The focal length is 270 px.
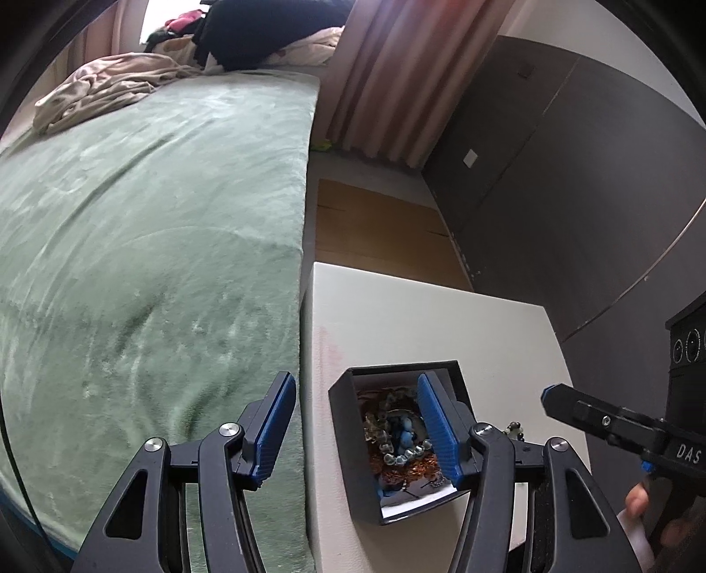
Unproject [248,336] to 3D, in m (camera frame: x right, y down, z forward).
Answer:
(-0.098, 0.027, 0.236)

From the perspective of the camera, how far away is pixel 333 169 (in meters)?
1.326

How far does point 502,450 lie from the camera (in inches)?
2.42

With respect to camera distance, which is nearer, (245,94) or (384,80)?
(245,94)

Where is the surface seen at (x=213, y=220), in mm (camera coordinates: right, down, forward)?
(-179, -109, 298)

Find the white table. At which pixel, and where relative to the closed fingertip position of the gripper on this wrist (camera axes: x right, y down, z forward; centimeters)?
(419, 318), offset (7.7, -2.1, 18.8)

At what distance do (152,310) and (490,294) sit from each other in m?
1.113

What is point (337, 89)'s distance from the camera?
106.3cm

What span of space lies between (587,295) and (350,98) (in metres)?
1.427

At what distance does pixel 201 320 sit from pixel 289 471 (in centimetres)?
15.5

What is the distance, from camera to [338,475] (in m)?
0.191

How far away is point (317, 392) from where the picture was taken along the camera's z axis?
9.01 inches

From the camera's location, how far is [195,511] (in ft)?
0.442

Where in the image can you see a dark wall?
[573, 176]

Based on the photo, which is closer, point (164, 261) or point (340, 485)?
point (340, 485)

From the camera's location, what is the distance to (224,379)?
20.5 cm

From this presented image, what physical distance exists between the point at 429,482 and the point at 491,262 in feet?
3.385

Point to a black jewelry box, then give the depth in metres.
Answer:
[353, 434], 0.175 metres

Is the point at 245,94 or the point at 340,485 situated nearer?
the point at 340,485

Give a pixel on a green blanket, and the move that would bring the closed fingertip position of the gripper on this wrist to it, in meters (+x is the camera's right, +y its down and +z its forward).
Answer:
(145, 247), offset (-0.242, -0.103, 0.110)

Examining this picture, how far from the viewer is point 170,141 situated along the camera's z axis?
376 millimetres
